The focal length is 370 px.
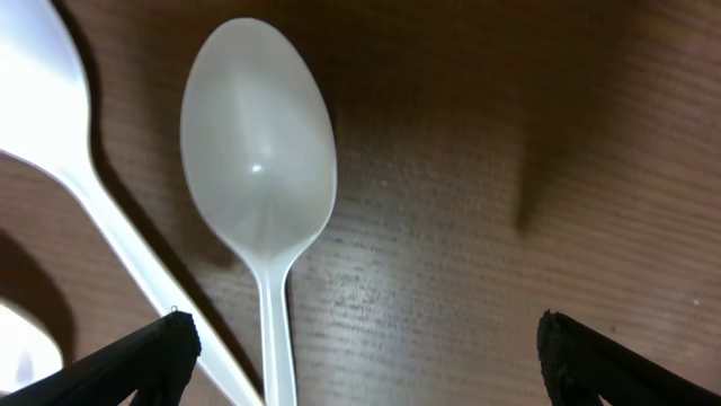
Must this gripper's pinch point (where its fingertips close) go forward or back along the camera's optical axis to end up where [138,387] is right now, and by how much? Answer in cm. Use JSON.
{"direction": "back", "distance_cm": 2.1}

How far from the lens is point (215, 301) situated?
0.12 meters

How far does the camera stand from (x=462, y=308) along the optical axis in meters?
0.13

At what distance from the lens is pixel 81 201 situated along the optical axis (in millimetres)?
100

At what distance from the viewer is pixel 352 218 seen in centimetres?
11.0

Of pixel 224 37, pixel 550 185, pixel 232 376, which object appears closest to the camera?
pixel 224 37

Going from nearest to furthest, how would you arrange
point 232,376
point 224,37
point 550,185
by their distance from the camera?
point 224,37, point 550,185, point 232,376

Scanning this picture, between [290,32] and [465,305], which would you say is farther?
[465,305]

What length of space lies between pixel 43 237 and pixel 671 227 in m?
0.20

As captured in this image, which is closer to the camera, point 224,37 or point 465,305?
point 224,37

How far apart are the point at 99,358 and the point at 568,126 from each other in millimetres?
123

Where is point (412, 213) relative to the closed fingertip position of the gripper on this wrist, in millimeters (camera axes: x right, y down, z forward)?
(15, -31, 15)

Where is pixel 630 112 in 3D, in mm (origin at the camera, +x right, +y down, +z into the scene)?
(74, -26, 102)

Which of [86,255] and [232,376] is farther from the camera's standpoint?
[232,376]

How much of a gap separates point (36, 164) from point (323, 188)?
76mm

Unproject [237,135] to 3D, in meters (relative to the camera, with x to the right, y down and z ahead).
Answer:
(-0.034, -0.018, 0.098)

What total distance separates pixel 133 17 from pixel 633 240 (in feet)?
0.52

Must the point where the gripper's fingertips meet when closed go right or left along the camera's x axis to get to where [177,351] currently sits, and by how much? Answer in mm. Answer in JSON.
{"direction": "left", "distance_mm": 45}

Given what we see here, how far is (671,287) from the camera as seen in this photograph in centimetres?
12.7

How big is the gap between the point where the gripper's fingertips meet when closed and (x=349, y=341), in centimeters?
3.6

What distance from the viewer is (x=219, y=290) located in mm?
117

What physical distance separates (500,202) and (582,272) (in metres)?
0.04

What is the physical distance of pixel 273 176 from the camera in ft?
0.34

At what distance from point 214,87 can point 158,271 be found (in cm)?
5.9

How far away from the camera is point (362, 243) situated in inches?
4.44

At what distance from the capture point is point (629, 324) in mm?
133

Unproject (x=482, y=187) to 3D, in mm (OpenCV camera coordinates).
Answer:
(34, -5, 108)
